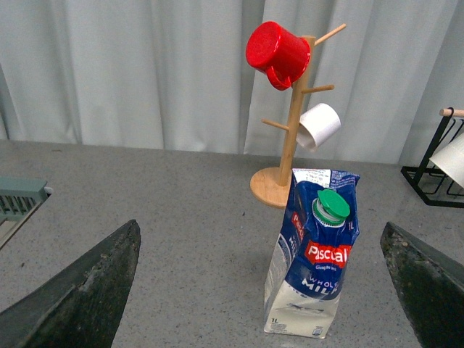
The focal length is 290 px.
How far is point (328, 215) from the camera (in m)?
0.25
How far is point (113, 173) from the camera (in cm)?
60.9
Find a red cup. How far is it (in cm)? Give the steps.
Position in the image: (276, 52)
Endpoints: (254, 31), (301, 74)
Size in pixels = √((301 - 254)² + (74 - 31)²) = 64 px
Physical size ≈ 9.1 cm
Distance = focal length × physical size / size in pixels = 290 × 9.1 / 64 = 41.2 cm
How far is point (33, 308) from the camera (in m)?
0.06
